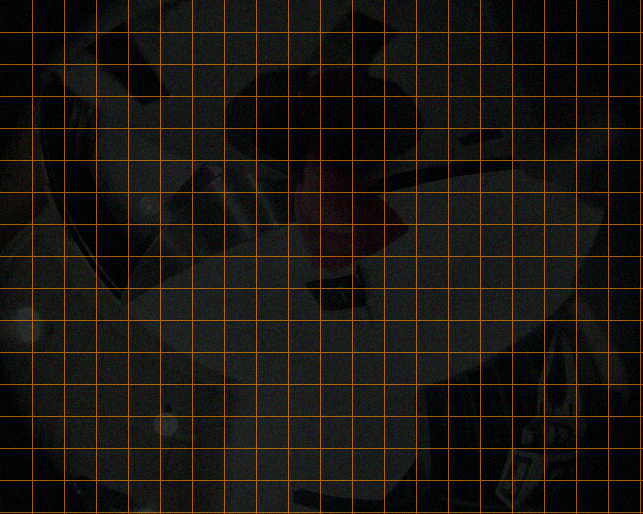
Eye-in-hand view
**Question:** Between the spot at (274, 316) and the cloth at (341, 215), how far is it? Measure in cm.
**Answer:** 33.2

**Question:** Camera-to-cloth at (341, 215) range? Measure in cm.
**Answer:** 8.6

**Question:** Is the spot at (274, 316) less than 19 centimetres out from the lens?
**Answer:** No.

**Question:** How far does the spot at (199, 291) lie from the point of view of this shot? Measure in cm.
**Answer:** 32.7

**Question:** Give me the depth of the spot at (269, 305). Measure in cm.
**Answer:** 32.2

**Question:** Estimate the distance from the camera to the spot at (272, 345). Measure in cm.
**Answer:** 47.9

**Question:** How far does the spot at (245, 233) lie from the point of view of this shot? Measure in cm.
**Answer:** 16.3

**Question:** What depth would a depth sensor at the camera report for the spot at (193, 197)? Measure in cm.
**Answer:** 13.8

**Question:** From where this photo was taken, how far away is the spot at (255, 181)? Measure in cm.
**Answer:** 12.4

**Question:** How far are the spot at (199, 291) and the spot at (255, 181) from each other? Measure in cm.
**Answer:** 35.7

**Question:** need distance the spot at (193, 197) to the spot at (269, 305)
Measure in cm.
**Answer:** 25.5

